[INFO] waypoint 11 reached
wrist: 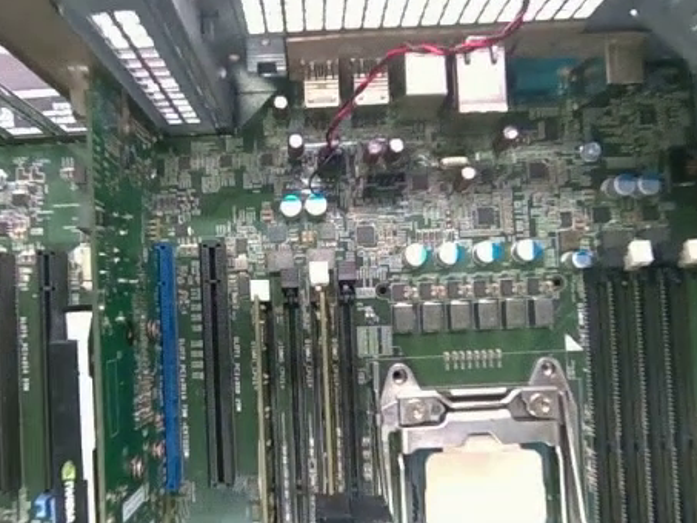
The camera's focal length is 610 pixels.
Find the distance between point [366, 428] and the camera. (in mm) 227 mm
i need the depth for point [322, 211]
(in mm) 224 mm
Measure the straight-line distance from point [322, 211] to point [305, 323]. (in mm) 42 mm
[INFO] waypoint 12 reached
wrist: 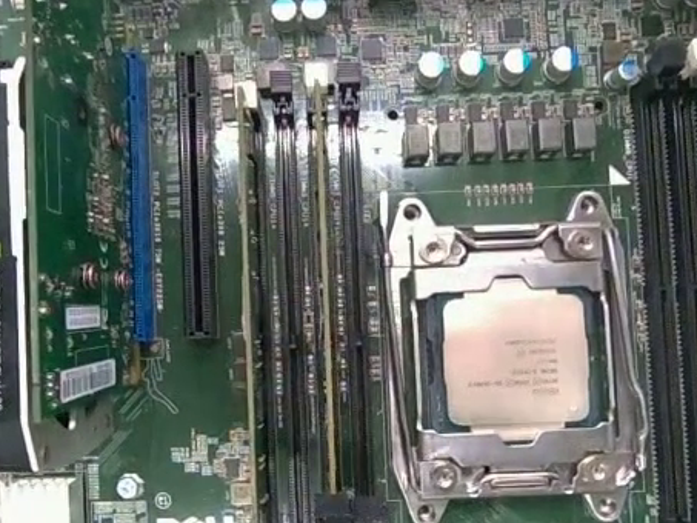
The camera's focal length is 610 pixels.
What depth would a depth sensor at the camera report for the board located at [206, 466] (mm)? 187 mm
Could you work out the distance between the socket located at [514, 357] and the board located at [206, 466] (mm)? 101 mm
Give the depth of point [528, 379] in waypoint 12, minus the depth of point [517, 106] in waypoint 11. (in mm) -55 mm
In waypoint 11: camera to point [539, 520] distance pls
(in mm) 221 mm
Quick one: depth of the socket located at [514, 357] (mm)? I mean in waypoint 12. 187 mm
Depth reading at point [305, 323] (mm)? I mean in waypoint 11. 227 mm
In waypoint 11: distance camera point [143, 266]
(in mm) 200 mm
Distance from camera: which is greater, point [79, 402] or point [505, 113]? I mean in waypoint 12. point [505, 113]
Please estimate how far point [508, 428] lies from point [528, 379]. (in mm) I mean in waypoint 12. 16 mm
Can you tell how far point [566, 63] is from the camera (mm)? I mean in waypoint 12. 194 mm
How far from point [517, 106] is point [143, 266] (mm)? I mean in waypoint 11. 152 mm
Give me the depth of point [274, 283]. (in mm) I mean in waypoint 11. 229 mm
